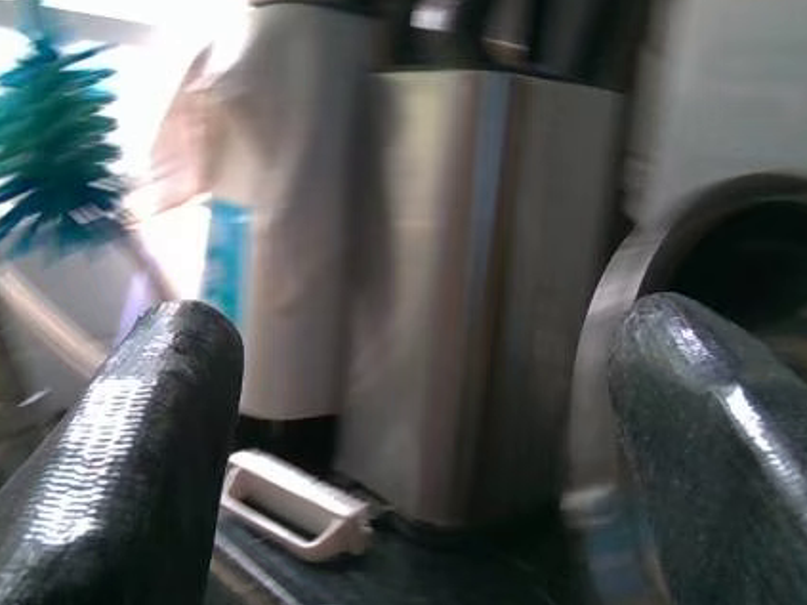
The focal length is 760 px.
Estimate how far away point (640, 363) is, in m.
0.093
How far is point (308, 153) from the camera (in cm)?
38.9
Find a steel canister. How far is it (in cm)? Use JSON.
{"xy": [470, 281], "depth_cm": 35.2}
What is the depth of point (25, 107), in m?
0.285
